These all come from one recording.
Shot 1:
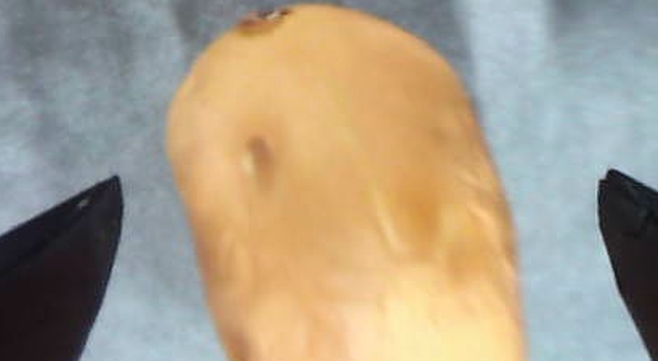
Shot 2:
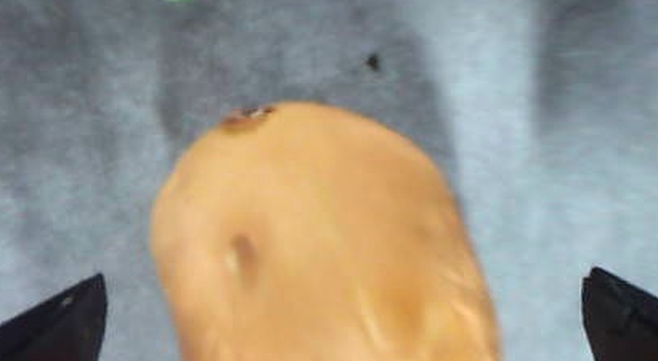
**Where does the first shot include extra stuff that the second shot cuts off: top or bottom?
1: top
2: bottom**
2: bottom

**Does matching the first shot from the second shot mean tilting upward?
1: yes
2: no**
2: no

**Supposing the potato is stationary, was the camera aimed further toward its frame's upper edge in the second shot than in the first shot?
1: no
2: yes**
2: yes

